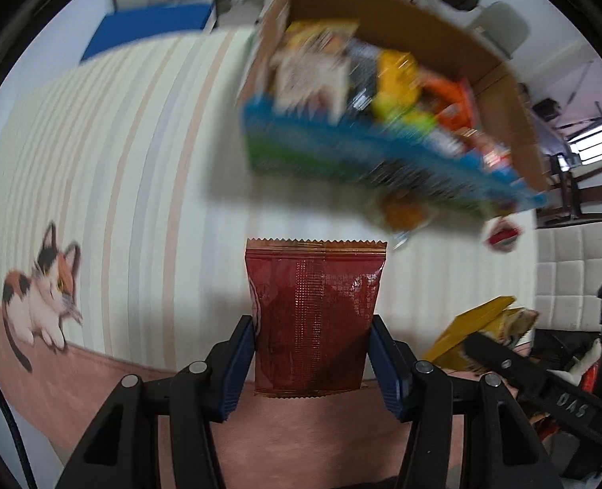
camera to the spot at <370, 85> distance pls About 215 millimeters from the camera.
Distance of the spot at <412, 249> from the lens? Roughly 248 millimeters.
farther from camera: the spot at <436, 375> or the spot at <376, 52>? The more distant is the spot at <376, 52>.
